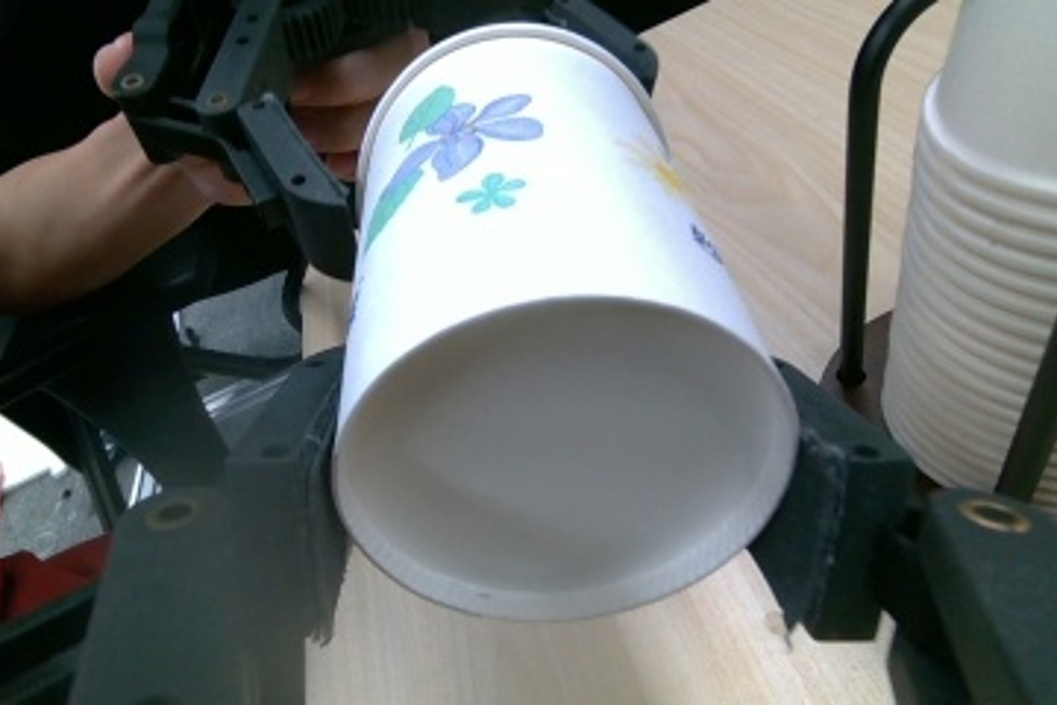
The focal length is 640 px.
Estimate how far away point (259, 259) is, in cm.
147.9
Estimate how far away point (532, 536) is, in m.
0.070
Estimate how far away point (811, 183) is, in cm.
29.6
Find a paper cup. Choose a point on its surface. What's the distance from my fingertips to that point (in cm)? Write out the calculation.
Where the fingertips would meet: pixel (530, 389), depth ≈ 11.2 cm
Paper cup: pixel (565, 447), depth ≈ 6.3 cm
Ahead = object depth - fingertip depth = 6.3 - 11.2 = -4.9 cm
Right of the fingertips ≈ 0.0 cm
Down from the fingertips ≈ 0.3 cm
Total distance = √(ahead² + right² + down²) = √((-4.9)² + 0.0² + 0.3²) = 4.9 cm
